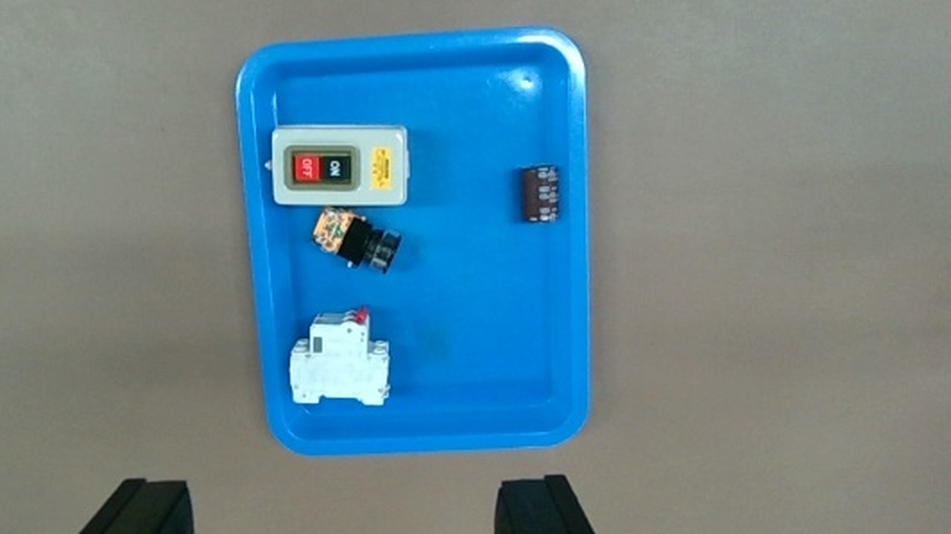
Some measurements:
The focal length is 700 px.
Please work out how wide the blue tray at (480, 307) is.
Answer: Roughly 26.4 centimeters.
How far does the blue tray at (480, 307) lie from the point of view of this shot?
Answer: Roughly 58.2 centimeters.
